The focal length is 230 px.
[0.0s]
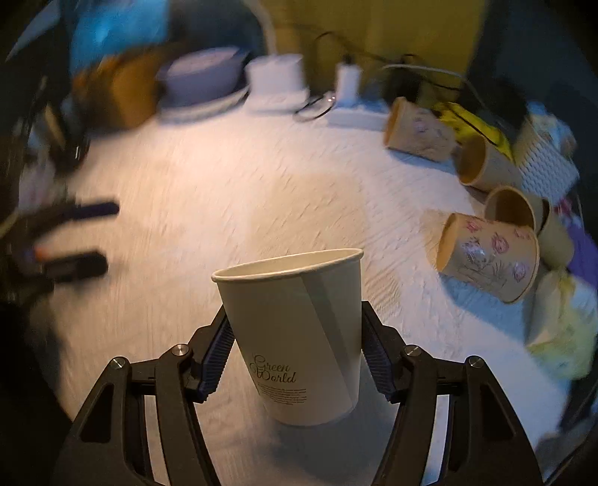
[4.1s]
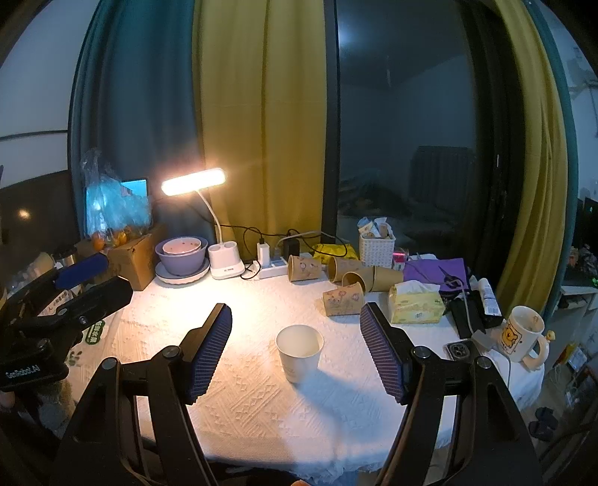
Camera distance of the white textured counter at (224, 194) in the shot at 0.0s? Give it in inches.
8.9 inches
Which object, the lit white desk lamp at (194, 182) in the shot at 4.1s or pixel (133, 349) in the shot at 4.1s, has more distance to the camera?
the lit white desk lamp at (194, 182) in the shot at 4.1s
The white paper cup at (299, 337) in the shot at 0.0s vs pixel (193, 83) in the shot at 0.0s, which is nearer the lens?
the white paper cup at (299, 337) in the shot at 0.0s
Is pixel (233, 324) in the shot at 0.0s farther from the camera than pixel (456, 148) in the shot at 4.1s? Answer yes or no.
no
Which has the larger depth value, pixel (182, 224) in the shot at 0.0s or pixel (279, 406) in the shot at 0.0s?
pixel (182, 224) in the shot at 0.0s
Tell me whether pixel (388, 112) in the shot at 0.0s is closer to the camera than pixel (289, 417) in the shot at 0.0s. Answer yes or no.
no
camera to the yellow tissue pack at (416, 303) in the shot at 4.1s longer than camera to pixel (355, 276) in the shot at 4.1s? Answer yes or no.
no
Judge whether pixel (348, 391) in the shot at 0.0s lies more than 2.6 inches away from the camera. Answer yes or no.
yes
